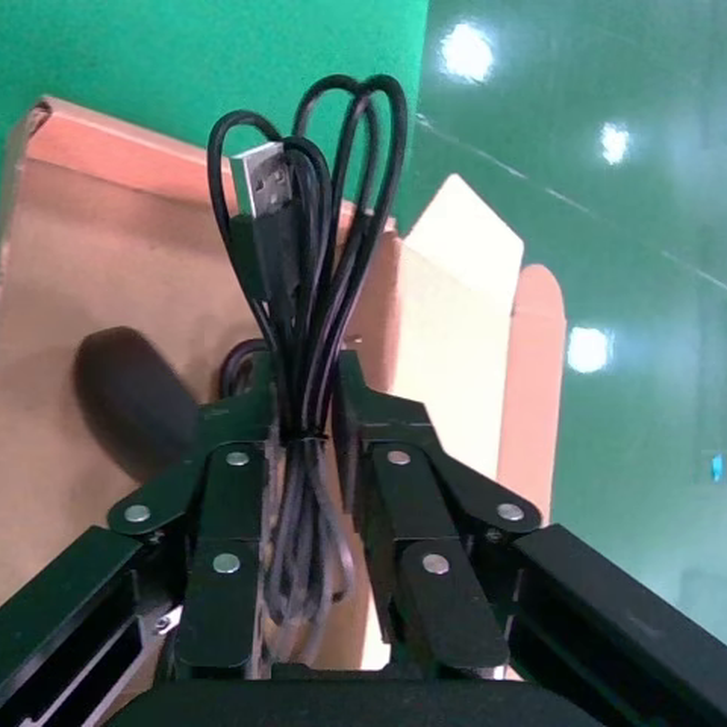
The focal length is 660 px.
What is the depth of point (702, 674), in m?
0.073
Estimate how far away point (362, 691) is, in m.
0.067
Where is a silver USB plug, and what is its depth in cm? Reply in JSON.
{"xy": [267, 185], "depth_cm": 13.6}
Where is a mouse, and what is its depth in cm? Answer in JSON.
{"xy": [137, 399], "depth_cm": 27.6}
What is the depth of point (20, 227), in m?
0.271
